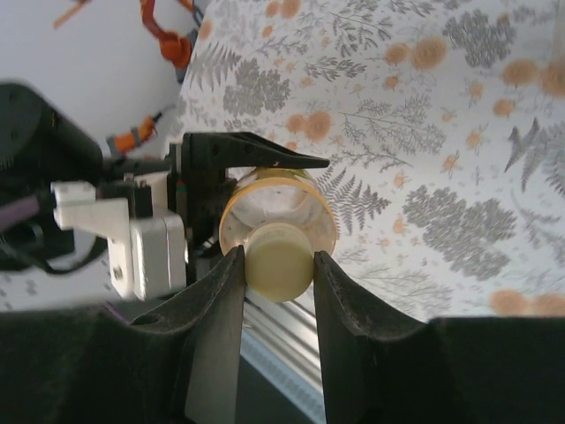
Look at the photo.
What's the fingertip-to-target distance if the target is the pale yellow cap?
Approx. 0.9 centimeters

